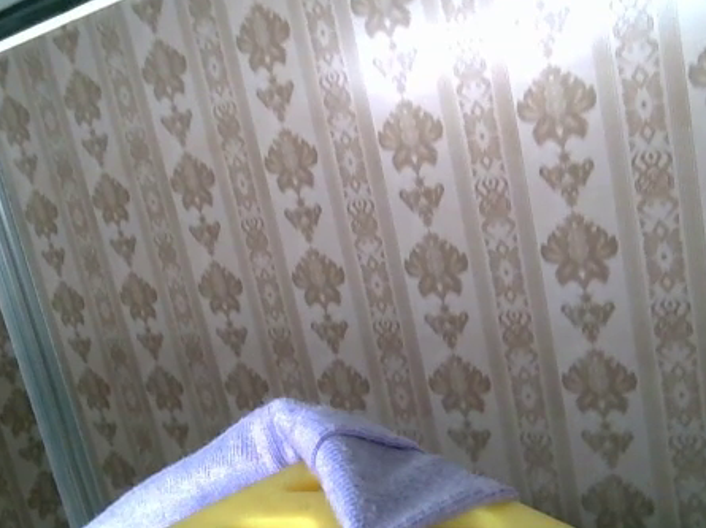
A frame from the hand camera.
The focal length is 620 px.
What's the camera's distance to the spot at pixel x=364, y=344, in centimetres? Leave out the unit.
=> 70.6
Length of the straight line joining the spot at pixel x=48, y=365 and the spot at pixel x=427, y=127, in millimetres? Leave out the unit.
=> 689
